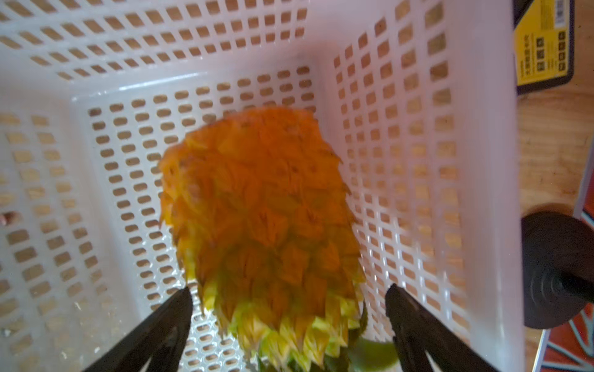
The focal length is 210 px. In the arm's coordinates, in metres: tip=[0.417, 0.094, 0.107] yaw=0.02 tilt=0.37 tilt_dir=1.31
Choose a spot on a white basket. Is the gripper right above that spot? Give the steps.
White basket: pixel (118, 74)
Spot straight below the gripper: (281, 231)
Gap right in the picture ~ -0.113 m
Gap up in the picture ~ 0.113 m
Picture right, in the arm's axes = (cos(yaw), sin(yaw)) = (cos(0.02), sin(0.02)) = (1.000, 0.020)
Picture up, in the arm's axes = (-sin(yaw), cos(yaw)) = (-0.020, 1.000)
Move = gap right * picture right + gap up * picture up = -0.113 * (1.000, 0.020) + 0.113 * (-0.020, 1.000) = (-0.115, 0.111) m
New position = tip + move = (0.417, 0.094) + (-0.115, 0.111) = (0.302, 0.205) m
Length of the move = sqrt((-0.115)**2 + 0.111**2) = 0.160 m
Lined up (within 0.02 m)? 0.160 >= 0.02, so no
